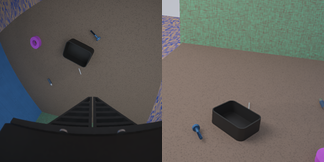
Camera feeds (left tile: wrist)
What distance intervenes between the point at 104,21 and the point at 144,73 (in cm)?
26.8

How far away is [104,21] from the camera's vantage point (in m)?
0.310

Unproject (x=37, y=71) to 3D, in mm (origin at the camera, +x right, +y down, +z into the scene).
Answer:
(-285, -61, 624)

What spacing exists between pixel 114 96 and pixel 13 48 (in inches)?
28.39

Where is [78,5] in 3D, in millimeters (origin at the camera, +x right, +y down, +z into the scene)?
(-20, -279, 301)

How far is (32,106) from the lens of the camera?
936mm

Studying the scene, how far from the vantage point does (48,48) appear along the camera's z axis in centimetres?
47.6

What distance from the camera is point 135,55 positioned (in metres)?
0.343

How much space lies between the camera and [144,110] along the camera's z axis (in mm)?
504

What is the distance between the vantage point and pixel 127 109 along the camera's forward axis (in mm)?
551

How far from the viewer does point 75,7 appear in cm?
31.2

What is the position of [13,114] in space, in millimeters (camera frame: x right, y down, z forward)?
(-603, 291, 732)

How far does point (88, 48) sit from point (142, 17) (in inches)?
9.23

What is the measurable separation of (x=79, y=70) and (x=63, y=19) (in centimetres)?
24.6

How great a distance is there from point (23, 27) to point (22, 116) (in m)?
0.759

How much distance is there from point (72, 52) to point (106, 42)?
157mm

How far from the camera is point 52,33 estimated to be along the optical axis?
0.416 metres

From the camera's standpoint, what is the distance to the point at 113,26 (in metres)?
0.310
